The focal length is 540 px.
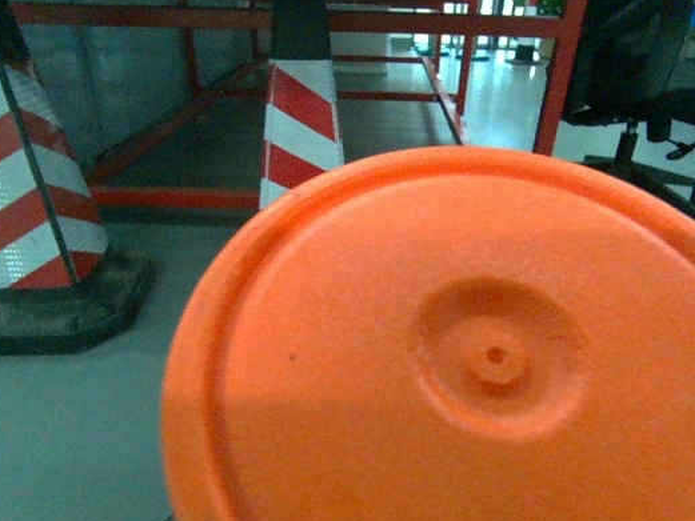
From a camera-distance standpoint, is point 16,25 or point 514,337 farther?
point 16,25

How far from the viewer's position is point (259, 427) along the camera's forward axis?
0.07 metres

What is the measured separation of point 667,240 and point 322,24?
0.96 meters

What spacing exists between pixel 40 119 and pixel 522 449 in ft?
3.74

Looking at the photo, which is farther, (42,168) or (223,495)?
(42,168)

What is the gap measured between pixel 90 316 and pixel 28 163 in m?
0.30

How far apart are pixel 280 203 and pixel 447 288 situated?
29 mm

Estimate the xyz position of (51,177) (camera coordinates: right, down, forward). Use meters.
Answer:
(-0.547, -0.152, 1.019)

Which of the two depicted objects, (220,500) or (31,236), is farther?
(31,236)

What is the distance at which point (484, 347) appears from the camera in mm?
75

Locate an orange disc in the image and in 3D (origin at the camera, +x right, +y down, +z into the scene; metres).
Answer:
(488,391), at (0.020, 0.018, 0.073)

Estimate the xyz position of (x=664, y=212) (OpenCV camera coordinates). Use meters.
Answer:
(0.046, -0.007, 0.077)

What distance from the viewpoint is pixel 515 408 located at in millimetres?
73

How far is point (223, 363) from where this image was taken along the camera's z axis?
0.258 ft

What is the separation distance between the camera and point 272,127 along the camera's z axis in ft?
3.29

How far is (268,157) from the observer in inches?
39.90

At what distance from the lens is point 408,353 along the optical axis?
0.252 ft

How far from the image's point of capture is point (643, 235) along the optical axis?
7.7cm
